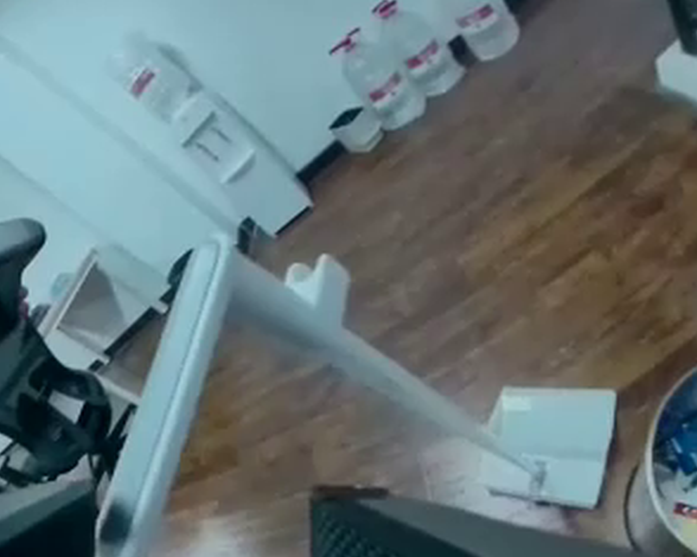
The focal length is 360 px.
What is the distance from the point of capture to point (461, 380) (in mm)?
959

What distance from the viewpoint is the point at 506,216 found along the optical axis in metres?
1.191

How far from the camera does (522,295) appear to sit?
3.301ft

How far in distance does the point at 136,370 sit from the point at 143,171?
1.394 metres

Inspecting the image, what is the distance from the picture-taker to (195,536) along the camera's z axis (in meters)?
0.992

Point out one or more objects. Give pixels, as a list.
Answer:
- white handle (378, 378)

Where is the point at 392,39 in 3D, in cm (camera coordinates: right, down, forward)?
(28.8, -117.0, 171.2)

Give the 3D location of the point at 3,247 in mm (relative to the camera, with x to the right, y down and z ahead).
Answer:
(-260, -32, 190)

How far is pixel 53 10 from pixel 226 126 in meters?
1.171

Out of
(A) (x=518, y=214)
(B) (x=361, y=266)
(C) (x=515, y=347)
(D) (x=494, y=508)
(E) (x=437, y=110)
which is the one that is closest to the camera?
(D) (x=494, y=508)

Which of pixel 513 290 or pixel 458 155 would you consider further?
pixel 458 155

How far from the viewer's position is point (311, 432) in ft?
3.577

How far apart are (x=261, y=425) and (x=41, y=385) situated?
92.2 cm

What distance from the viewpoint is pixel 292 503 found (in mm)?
940

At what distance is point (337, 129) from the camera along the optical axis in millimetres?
1954

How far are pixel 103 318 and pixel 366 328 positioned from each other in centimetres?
232.2

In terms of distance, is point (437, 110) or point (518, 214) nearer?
point (518, 214)

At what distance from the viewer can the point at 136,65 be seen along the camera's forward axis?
1.425 metres
